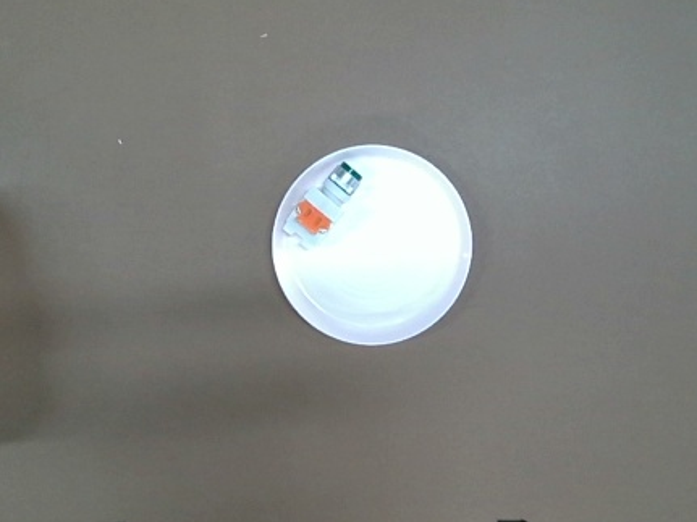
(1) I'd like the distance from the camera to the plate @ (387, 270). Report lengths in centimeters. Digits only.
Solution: 59.6
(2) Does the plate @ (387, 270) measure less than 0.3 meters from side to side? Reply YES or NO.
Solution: YES
